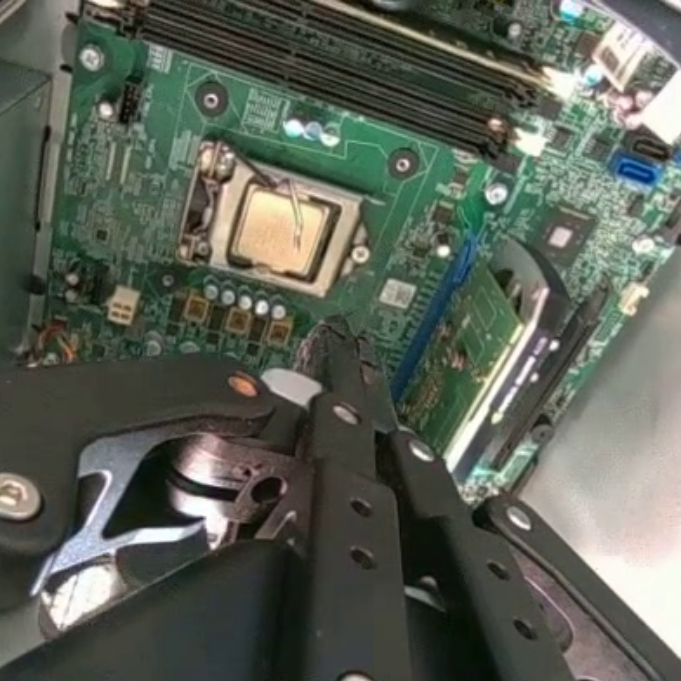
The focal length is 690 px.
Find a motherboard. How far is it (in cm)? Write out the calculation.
Location: (450, 174)
Endpoints: (57, 186), (658, 269)
Apparent span = √((658 - 57)² + (269 - 186)²) = 607 px
Actual span ≈ 24.6 cm
Depth = focal length · actual span / apparent span = 690 · 24.6 / 607 = 28.0 cm
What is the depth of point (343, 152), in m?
0.259
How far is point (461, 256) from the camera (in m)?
0.274
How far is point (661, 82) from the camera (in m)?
0.182
